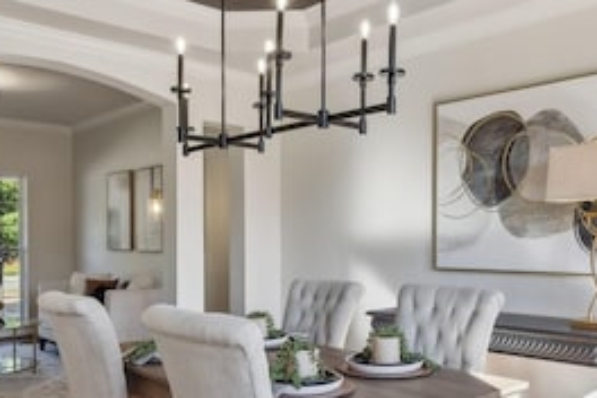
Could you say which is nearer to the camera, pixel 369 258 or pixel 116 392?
pixel 116 392

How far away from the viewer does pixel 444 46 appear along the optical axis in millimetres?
4115

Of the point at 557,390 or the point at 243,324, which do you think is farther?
the point at 557,390

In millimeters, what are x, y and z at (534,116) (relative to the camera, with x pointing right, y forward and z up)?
(1262, 3563, 431)

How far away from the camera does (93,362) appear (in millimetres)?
2226

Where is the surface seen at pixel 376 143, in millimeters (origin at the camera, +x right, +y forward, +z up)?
(529, 4511, 359)

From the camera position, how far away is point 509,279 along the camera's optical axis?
11.9ft

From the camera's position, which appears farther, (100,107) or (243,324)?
(100,107)

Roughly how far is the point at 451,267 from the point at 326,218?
3.95ft

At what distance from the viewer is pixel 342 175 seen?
15.7 feet

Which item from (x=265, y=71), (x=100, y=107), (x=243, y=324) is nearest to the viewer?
(x=243, y=324)

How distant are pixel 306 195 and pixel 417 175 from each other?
3.61 ft

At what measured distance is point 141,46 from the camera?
4523 mm

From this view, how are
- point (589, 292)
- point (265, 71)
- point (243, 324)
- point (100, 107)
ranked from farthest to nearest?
1. point (100, 107)
2. point (589, 292)
3. point (265, 71)
4. point (243, 324)

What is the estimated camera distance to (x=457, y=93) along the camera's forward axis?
4013 millimetres

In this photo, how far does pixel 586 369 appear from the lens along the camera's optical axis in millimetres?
3302

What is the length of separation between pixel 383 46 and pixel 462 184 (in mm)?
1177

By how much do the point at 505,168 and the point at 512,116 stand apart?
11.2 inches

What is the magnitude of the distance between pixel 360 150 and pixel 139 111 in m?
3.58

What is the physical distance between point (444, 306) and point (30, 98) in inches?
226

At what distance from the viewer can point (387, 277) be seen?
4.39 meters

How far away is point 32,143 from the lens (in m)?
8.65

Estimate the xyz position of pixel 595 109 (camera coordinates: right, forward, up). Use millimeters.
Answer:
(1480, 3311, 436)
